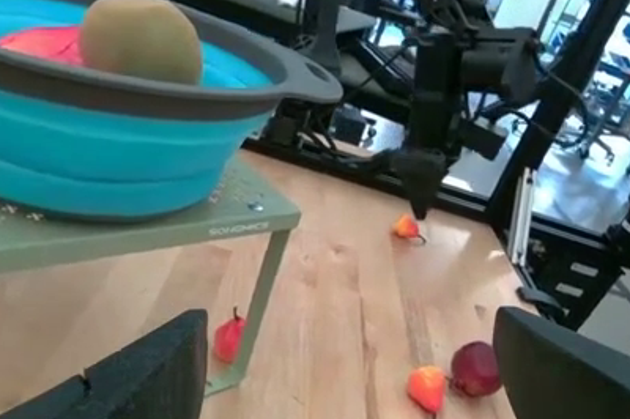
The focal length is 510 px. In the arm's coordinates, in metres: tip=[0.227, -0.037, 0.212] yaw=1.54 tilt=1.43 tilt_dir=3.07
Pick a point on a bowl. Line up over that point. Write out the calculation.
Bowl: at (88, 144)
Spot straight below the gripper: below the image
Error right in the image ≈ -0.089 m
Error up in the image ≈ 0.097 m
Image right, in the arm's axes = (cos(yaw), sin(yaw)) = (cos(1.54), sin(1.54)) = (0.031, 1.000)
Image up, in the arm's axes = (-sin(yaw), cos(yaw)) = (-1.000, 0.031)
Move = error right × image right + error up × image up = -0.089 × (0.031, 1.000) + 0.097 × (-1.000, 0.031) = (-0.100, -0.086) m
Target = tip + move = (0.227, -0.037) + (-0.100, -0.086) = (0.127, -0.123) m
Distance to move = √((-0.100)² + (-0.086)²) = 0.132 m
Lined up to begin with (within 0.02 m)? 0.132 ≥ 0.02, so no
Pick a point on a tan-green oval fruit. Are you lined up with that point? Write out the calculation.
Tan-green oval fruit: at (142, 43)
Spot straight below the gripper: below the image
Error right in the image ≈ -0.086 m
Error up in the image ≈ 0.139 m
Image right, in the arm's axes = (cos(yaw), sin(yaw)) = (cos(1.54), sin(1.54)) = (0.031, 1.000)
Image up, in the arm's axes = (-sin(yaw), cos(yaw)) = (-1.000, 0.031)
Move = error right × image right + error up × image up = -0.086 × (0.031, 1.000) + 0.139 × (-1.000, 0.031) = (-0.142, -0.082) m
Target = tip + move = (0.227, -0.037) + (-0.142, -0.082) = (0.085, -0.119) m
Distance to move = √((-0.142)² + (-0.082)²) = 0.164 m
Lined up (within 0.02 m)? 0.164 ≥ 0.02, so no
